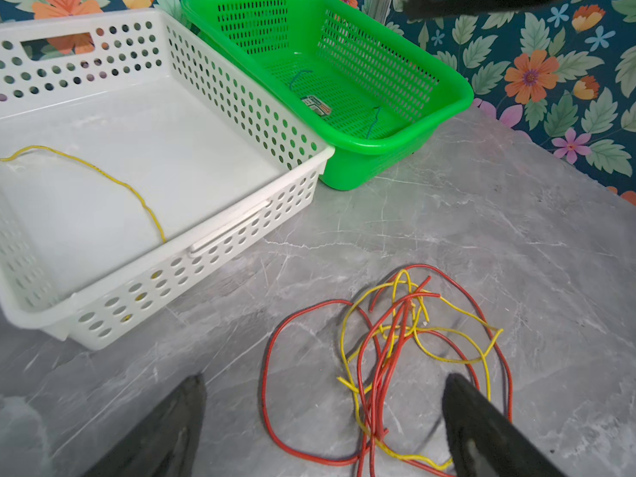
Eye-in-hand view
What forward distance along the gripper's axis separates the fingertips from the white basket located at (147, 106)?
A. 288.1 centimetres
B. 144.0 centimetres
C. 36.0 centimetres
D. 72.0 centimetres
C. 36.0 centimetres
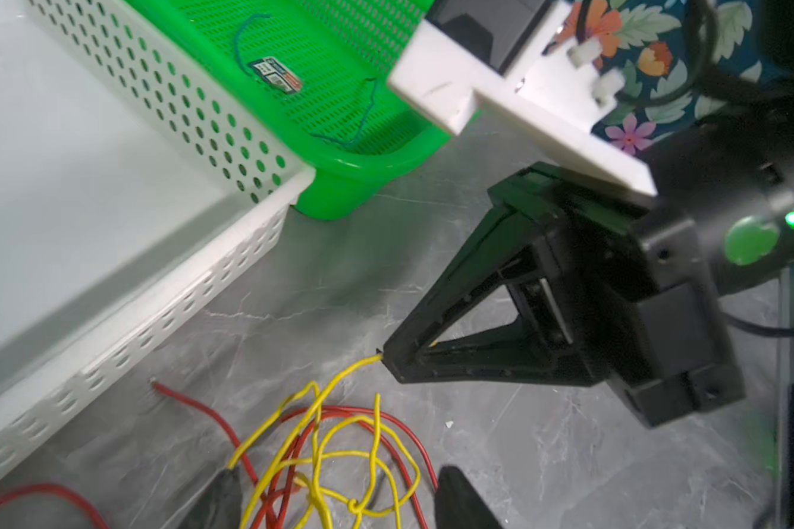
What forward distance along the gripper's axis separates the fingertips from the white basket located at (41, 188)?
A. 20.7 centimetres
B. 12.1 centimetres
A. 20.7 centimetres
